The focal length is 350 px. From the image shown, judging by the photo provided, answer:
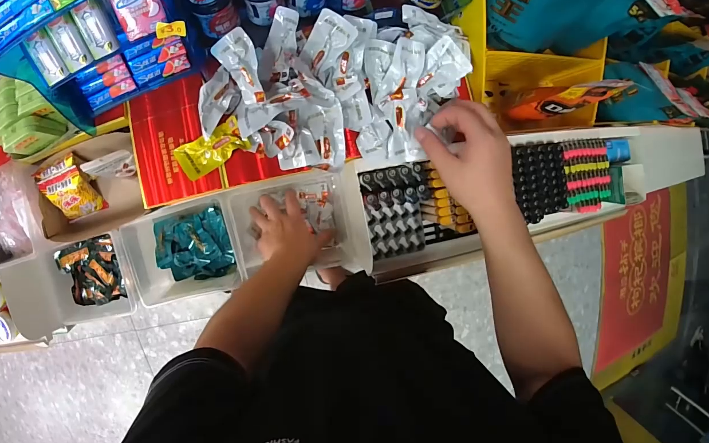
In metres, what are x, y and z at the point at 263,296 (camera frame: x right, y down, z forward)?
(-0.106, 0.087, 0.393)

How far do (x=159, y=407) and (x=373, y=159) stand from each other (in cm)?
34.5

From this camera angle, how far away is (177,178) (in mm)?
378

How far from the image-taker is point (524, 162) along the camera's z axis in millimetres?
440

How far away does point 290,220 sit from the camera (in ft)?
1.835

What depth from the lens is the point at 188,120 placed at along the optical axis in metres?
0.370

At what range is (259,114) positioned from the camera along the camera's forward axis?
361 millimetres

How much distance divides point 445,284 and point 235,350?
1230mm

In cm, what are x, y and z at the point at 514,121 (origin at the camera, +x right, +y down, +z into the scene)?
(26.5, -16.4, 51.5)

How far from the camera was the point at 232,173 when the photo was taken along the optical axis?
39.1cm

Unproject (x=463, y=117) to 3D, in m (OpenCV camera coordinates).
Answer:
(0.116, -0.109, 0.344)

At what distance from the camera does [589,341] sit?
1575mm

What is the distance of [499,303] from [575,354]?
0.113 meters

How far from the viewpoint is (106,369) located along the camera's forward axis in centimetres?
122.4

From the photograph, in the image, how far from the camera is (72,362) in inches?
45.27

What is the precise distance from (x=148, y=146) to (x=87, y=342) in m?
1.383

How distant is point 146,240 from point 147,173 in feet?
0.976
